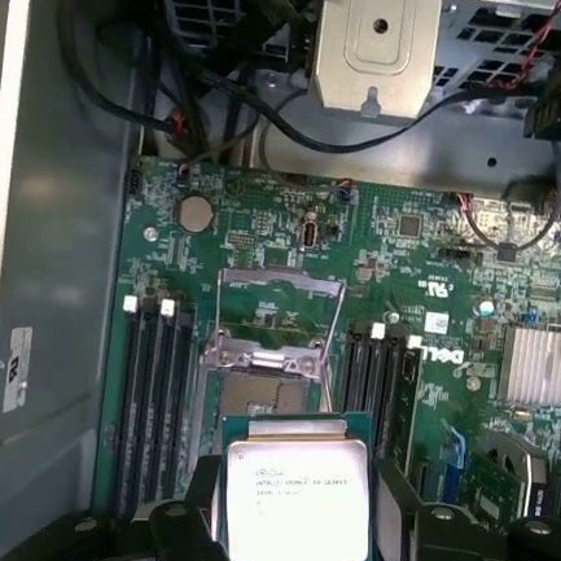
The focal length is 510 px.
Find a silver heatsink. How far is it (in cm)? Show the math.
Pixel: (546, 360)
Edges: (540, 405), (550, 330)
Apparent span = √((550 - 540)² + (405 - 330)²) = 76 px
Actual span ≈ 4.2 cm
Distance = focal length · actual span / apparent span = 510 · 4.2 / 76 = 28.2 cm
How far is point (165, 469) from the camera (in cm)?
29.5
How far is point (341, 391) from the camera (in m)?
0.292
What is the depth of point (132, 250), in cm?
29.3
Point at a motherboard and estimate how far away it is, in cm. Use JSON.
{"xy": [327, 294], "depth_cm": 29.3}
